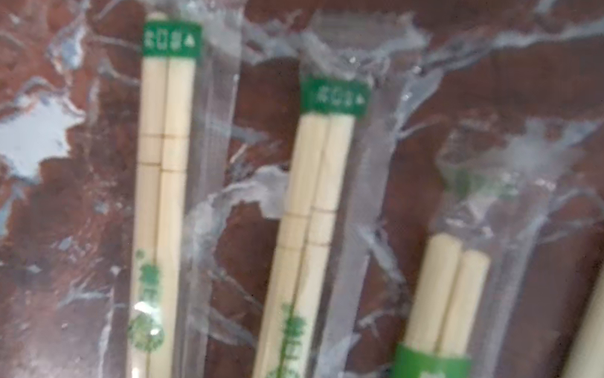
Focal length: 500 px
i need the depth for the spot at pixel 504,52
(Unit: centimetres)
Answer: 11 centimetres, roughly.
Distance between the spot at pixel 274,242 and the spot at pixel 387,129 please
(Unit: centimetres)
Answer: roughly 3 centimetres
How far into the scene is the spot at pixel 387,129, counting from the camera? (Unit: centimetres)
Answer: The depth is 11 centimetres.
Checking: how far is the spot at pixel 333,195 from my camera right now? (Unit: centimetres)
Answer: About 10 centimetres.
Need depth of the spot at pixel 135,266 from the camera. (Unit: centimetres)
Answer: 10 centimetres from the camera.
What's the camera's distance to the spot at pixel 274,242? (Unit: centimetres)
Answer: That's 11 centimetres.
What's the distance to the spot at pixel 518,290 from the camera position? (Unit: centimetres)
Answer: The spot at pixel 518,290 sits about 12 centimetres away.
